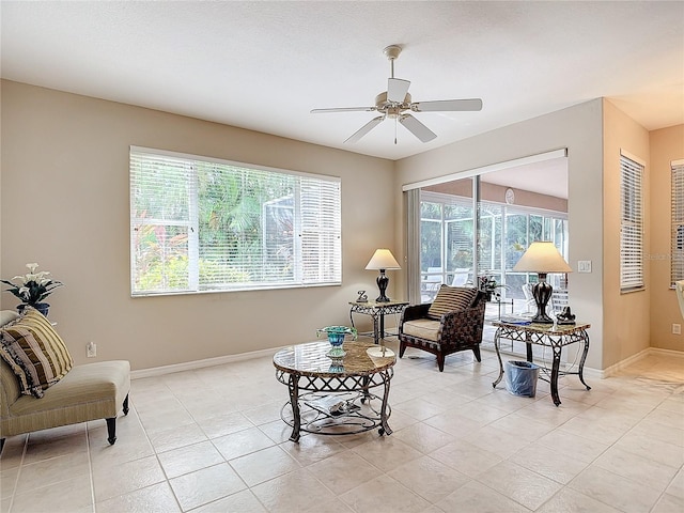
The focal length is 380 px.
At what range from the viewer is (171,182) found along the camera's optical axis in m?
4.19

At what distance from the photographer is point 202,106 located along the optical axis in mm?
4012

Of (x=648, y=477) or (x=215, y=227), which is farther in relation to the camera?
(x=215, y=227)

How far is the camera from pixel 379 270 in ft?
18.8

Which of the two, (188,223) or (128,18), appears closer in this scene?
(128,18)

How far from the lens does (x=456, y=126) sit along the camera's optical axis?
4.63 m

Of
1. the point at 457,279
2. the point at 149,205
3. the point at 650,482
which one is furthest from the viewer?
the point at 457,279

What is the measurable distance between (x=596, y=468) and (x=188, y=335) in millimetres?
3837

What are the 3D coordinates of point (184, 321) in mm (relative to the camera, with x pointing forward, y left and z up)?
(4238, 1768, -725)

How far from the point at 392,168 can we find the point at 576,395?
4.15 m

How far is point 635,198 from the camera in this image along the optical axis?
14.7ft

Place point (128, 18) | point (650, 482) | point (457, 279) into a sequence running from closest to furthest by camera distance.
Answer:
point (650, 482) < point (128, 18) < point (457, 279)

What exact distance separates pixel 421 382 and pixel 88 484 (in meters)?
2.74

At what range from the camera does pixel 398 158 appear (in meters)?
6.15

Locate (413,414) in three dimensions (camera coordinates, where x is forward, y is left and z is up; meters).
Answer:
(2.98, -0.56, -1.24)

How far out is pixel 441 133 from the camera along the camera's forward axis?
4.88 m

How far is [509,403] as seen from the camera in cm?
319

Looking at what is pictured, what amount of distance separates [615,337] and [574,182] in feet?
5.57

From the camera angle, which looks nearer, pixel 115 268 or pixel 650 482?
pixel 650 482

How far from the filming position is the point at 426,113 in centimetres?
422

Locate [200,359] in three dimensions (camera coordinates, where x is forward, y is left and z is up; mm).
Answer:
(4328, 1622, -1181)

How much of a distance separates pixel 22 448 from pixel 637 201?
20.7 feet

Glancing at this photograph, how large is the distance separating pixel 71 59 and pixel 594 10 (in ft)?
12.7
